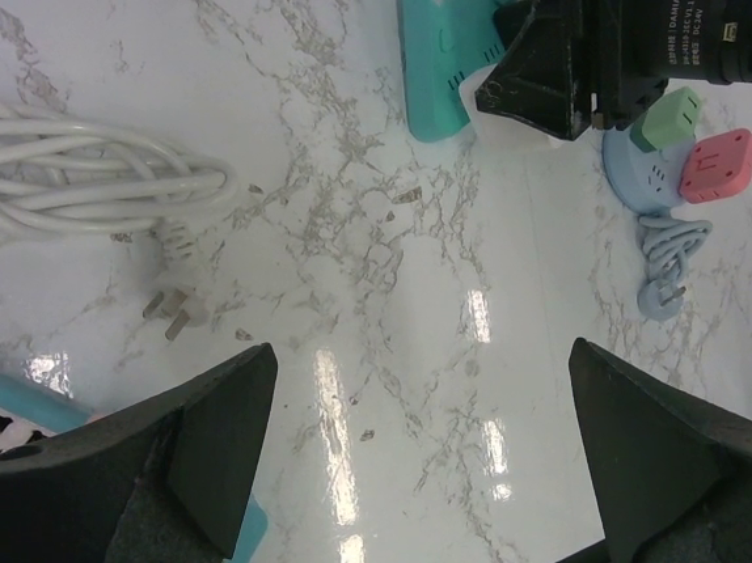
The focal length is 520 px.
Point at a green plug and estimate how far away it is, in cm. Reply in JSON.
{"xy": [668, 123], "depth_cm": 41.2}
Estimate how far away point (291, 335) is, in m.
0.321
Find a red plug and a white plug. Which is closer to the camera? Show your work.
Red plug: pixel (721, 163), depth ≈ 44.1 cm
White plug: pixel (181, 300), depth ≈ 26.5 cm
Comparison: 26.5 < 44.1
Closer: white plug
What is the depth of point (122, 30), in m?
0.288
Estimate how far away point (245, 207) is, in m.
0.313
